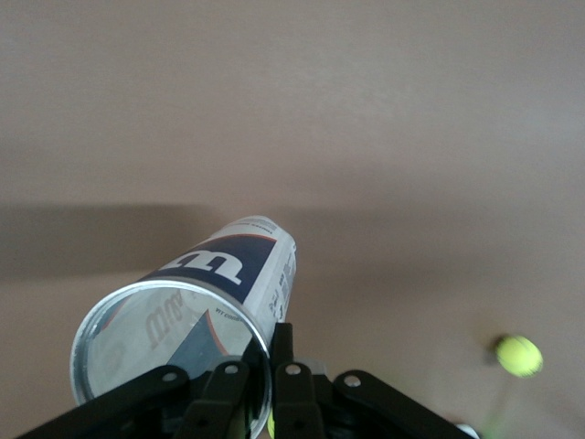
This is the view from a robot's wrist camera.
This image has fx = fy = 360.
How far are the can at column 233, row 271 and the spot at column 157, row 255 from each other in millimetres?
285
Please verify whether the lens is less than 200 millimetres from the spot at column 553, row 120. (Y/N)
N
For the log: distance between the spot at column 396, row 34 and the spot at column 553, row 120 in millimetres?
316
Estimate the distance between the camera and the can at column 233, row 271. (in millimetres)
160
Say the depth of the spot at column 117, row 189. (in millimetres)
378
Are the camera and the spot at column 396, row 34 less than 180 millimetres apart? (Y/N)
N
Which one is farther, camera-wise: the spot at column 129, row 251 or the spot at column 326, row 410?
spot at column 129, row 251
